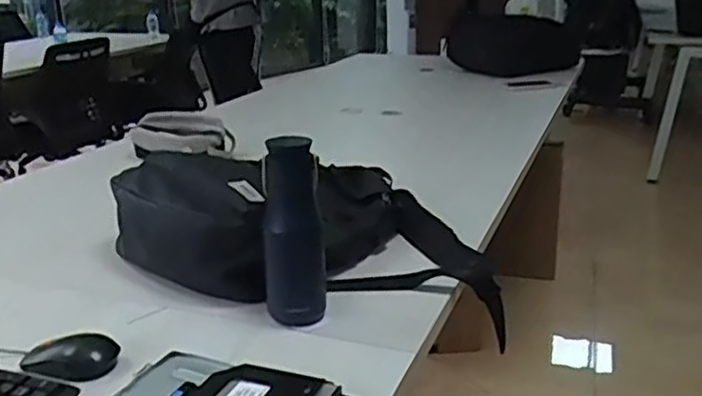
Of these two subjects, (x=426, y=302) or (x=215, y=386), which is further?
(x=426, y=302)

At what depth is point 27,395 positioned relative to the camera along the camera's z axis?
0.683m

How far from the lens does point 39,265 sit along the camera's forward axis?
3.730 feet

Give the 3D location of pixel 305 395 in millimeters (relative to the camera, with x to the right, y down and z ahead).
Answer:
(-43, 190, 668)

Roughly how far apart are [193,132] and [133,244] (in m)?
0.699

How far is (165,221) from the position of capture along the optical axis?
950mm

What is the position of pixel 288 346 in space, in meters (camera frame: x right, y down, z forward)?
(-0.073, 0.174, 0.810)

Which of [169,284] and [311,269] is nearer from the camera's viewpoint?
[311,269]

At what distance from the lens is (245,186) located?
97.1cm

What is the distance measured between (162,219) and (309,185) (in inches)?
10.02

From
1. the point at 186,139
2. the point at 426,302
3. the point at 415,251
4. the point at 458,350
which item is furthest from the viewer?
the point at 458,350

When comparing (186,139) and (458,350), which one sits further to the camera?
(458,350)

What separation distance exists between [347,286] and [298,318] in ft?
0.364

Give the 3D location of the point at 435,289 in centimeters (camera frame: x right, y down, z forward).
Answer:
(11.1, 12.1, 91.8)

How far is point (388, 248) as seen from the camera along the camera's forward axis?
1.038 metres

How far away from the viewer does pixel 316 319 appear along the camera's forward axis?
84.1 centimetres

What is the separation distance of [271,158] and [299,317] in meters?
0.194

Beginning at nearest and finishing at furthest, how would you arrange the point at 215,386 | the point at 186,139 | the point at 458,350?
the point at 215,386
the point at 186,139
the point at 458,350

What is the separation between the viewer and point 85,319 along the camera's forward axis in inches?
34.99

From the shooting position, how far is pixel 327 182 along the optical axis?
126.6 centimetres

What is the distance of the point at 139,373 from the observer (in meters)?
0.739

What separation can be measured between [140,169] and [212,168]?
14.3 centimetres

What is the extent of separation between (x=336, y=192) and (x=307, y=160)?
0.437m
